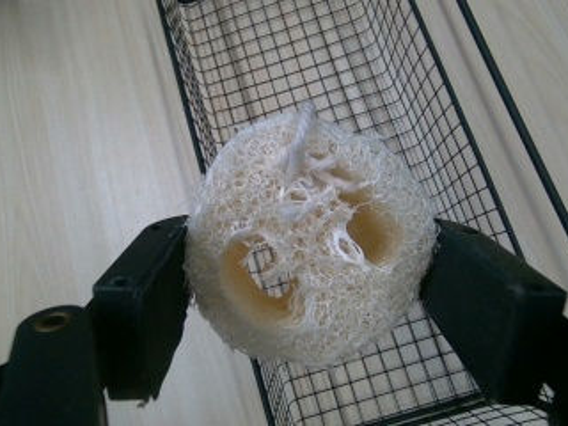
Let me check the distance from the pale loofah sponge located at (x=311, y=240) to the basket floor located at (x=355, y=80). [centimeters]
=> 25.5 cm
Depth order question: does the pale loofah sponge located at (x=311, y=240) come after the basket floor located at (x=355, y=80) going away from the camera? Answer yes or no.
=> no
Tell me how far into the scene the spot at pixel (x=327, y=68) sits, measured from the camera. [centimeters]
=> 30.7 cm
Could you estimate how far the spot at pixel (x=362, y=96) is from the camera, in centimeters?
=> 30.0 cm
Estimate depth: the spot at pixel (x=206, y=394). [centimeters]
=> 26.9 cm
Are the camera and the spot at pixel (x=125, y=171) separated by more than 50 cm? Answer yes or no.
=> no
